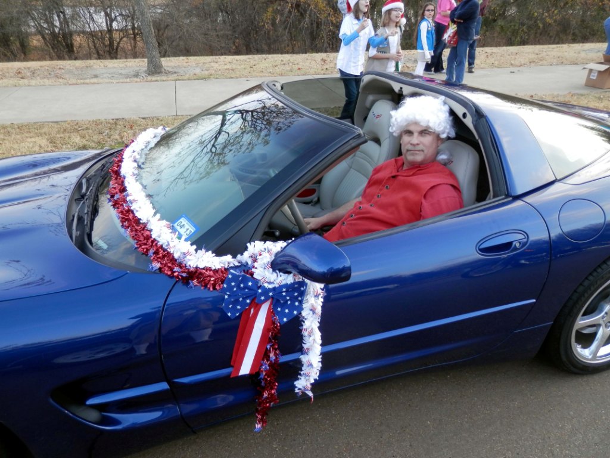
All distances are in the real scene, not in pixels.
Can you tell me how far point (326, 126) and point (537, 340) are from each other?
137 cm

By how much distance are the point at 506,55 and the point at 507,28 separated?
406 inches

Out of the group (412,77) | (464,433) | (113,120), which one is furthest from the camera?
(113,120)

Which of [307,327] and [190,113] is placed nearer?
[307,327]

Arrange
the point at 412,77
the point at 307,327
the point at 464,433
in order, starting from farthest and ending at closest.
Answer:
the point at 412,77 → the point at 464,433 → the point at 307,327

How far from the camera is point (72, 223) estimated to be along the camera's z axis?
1.96 m

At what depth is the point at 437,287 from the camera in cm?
186

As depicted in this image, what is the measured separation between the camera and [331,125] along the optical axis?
1.94m

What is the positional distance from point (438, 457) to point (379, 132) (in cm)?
179

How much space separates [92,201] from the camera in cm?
214

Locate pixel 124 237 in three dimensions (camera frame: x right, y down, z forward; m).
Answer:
(-0.69, 0.03, 1.86)

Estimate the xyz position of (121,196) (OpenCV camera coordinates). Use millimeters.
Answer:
(-763, -135, 2035)

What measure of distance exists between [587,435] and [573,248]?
32.4 inches

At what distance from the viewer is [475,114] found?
228cm

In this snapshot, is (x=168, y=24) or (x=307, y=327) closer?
(x=307, y=327)

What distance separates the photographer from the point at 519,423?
2.18 m

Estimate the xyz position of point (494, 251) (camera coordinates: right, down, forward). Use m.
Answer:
(0.74, 0.09, 1.91)

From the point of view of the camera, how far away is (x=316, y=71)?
9836 millimetres

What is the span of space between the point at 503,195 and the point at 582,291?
56cm

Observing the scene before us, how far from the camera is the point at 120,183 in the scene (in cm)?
213

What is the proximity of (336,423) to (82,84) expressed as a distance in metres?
8.51

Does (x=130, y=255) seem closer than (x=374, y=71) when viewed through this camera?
Yes

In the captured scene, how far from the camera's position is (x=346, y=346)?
184 centimetres
